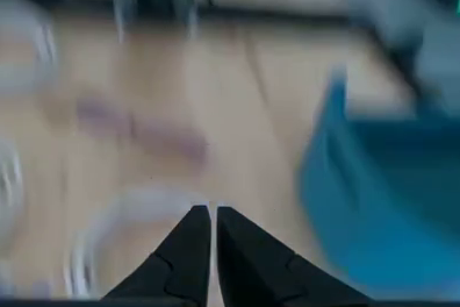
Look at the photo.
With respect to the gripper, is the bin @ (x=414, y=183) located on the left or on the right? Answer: Easy: right.
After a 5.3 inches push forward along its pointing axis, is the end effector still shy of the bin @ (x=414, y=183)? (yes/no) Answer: Yes
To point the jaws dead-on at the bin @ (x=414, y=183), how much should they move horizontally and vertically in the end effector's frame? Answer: You'd move 10.3 inches right and 5.0 inches down.
